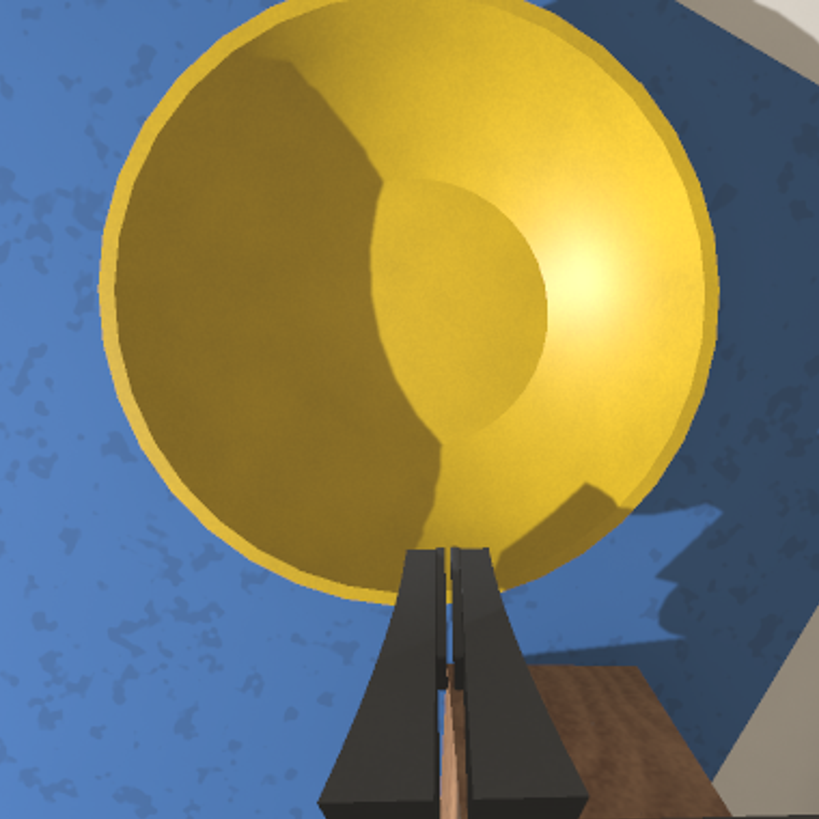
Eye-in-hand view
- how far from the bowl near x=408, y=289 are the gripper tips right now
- I estimate 6.8 cm.
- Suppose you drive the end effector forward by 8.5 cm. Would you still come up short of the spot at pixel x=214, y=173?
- no
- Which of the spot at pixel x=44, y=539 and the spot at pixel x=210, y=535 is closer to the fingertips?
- The answer is the spot at pixel x=210, y=535.
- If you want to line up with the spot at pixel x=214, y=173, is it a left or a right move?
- Left, as far as I can tell.
